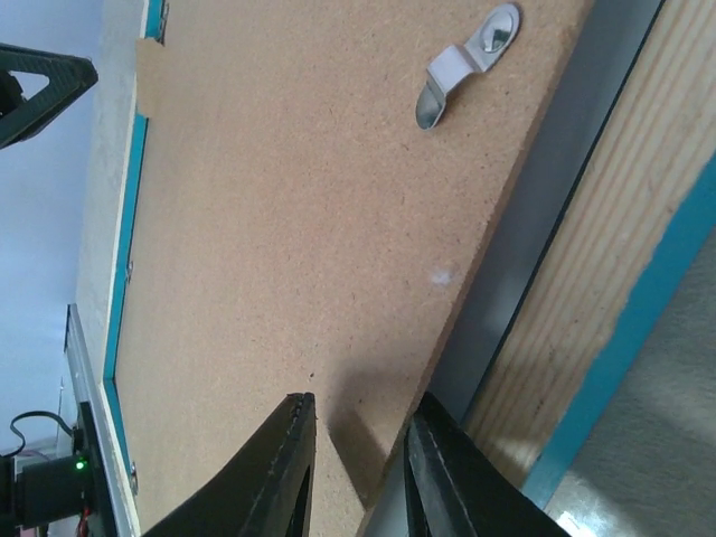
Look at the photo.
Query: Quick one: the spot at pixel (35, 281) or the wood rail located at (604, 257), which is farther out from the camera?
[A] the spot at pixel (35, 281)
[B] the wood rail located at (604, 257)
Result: A
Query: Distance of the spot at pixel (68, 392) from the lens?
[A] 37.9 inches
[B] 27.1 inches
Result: B
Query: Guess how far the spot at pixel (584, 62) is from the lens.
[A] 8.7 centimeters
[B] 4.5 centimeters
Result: A
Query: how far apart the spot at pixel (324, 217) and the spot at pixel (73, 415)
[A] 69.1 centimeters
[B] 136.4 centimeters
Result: A
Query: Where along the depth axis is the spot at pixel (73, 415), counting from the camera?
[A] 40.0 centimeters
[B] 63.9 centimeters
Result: B
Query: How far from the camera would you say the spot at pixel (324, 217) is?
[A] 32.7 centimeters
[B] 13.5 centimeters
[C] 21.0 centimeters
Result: B
